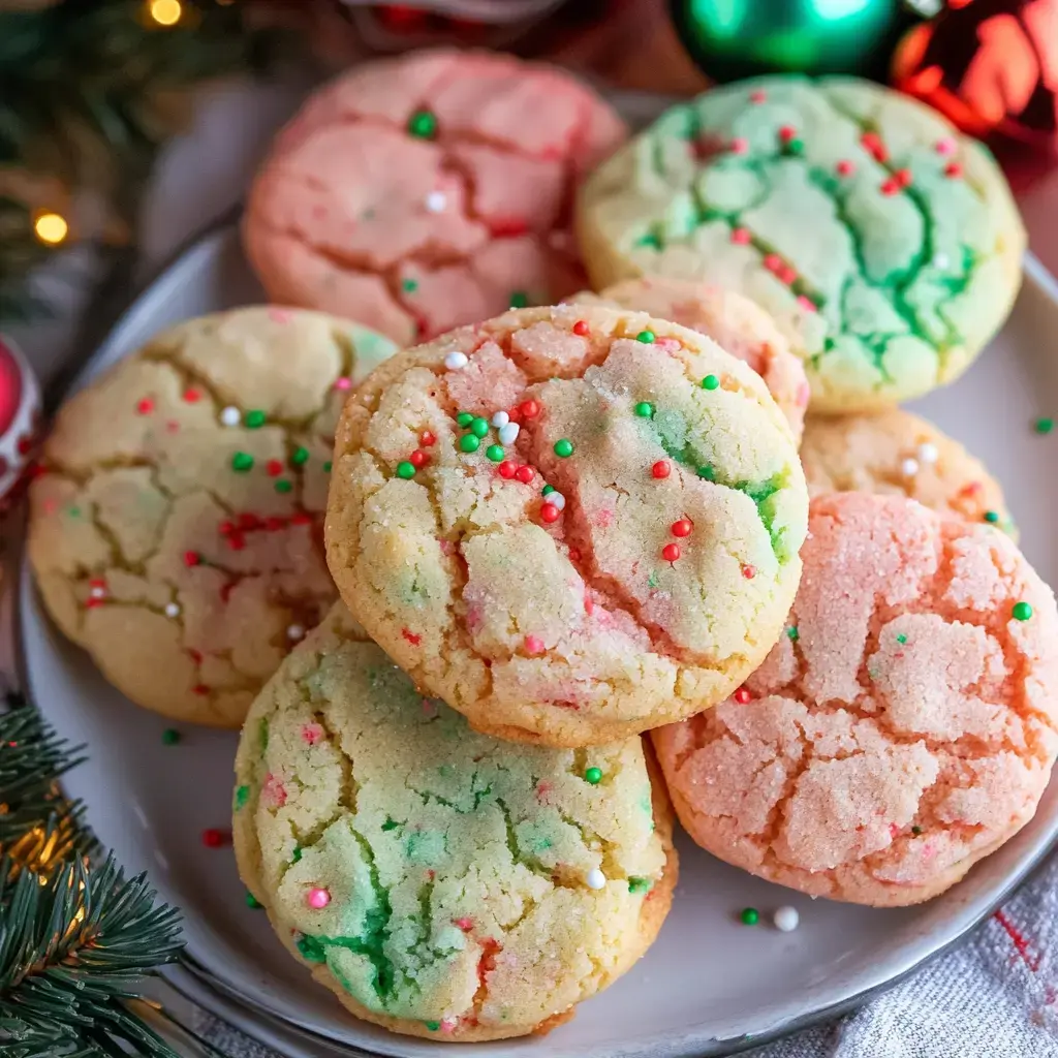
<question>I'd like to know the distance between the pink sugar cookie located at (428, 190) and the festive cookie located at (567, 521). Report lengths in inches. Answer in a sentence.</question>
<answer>The actual distance between the pink sugar cookie located at (428, 190) and the festive cookie located at (567, 521) is close to 3.5 inches.</answer>
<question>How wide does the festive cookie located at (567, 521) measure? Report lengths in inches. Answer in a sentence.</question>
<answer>For the festive cookie located at (567, 521), the width is 2.7 inches.</answer>
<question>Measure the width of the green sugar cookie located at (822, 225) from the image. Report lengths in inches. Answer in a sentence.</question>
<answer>The estimated width of the green sugar cookie located at (822, 225) is 2.9 inches.</answer>
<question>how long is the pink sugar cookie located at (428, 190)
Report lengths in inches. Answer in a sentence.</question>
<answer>Measured along its longest side, the pink sugar cookie located at (428, 190) is about 2.9 inches.</answer>
